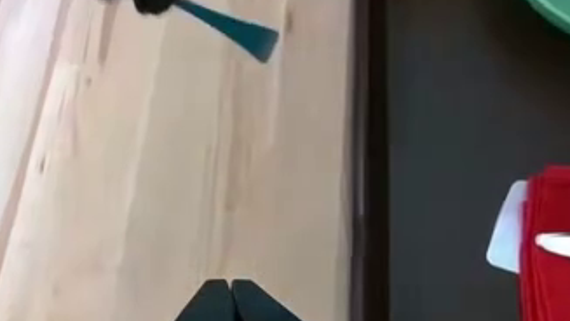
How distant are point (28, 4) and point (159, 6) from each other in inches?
10.92

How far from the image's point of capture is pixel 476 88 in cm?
37.3

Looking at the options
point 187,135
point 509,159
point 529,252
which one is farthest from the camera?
point 187,135

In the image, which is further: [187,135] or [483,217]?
[187,135]

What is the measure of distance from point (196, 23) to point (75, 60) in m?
0.098

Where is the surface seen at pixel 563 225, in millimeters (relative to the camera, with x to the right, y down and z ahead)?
(142, 35, 318)

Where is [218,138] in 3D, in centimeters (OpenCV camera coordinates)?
(-4.6, -1.5, 38.3)

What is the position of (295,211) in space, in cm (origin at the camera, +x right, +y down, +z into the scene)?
(0.5, 3.2, 35.4)

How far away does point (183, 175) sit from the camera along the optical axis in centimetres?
37.4

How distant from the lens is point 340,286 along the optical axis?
0.330m

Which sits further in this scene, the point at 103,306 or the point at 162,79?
the point at 162,79

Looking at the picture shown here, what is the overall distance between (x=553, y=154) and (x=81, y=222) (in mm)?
290

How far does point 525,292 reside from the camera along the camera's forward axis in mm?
309

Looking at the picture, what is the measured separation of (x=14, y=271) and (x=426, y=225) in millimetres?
265

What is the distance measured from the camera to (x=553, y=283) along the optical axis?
0.999 feet

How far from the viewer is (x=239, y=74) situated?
0.403 meters

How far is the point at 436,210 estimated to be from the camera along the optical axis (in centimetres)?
34.0

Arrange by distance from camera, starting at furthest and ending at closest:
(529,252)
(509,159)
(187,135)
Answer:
(187,135), (509,159), (529,252)

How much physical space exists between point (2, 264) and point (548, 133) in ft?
1.154

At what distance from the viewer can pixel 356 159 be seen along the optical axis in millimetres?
362

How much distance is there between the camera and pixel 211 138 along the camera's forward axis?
383mm

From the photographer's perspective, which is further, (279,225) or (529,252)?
(279,225)

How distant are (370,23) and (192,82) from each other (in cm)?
12.6
